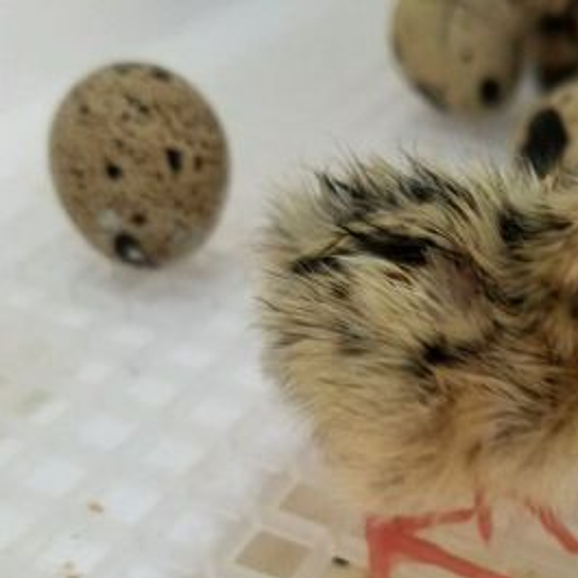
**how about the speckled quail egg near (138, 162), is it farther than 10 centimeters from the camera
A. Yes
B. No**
A

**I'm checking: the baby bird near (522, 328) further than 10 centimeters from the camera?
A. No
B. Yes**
B

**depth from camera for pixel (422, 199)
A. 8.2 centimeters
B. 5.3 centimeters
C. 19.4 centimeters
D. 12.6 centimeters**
C

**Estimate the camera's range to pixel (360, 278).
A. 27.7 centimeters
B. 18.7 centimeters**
B

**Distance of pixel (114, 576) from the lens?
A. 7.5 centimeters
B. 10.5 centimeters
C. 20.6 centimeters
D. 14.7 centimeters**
C

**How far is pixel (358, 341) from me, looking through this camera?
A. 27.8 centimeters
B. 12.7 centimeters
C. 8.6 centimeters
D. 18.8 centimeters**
D

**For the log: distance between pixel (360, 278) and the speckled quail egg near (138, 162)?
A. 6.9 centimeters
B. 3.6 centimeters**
A

